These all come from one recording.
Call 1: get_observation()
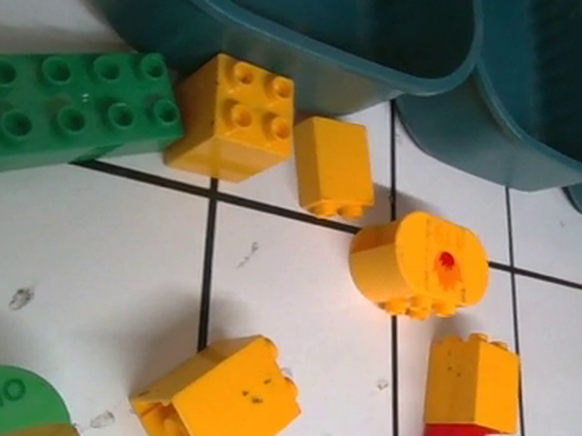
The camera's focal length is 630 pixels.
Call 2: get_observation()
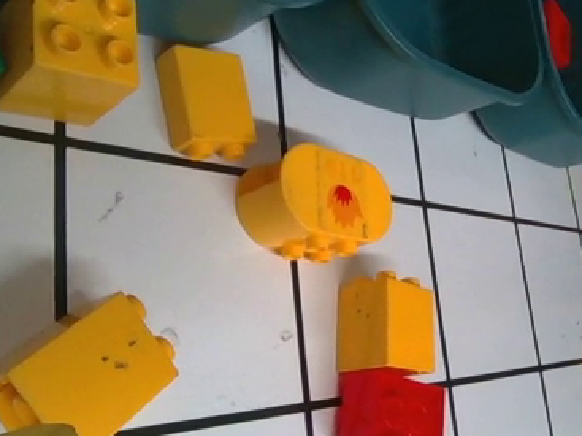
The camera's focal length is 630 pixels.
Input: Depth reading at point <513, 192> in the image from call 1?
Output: 381 mm.
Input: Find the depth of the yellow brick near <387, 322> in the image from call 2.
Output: 263 mm.
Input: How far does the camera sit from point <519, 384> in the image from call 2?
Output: 369 mm.
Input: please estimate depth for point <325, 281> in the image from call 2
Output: 288 mm.
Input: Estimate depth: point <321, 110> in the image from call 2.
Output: 315 mm.
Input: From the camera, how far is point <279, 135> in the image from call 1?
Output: 230 mm.
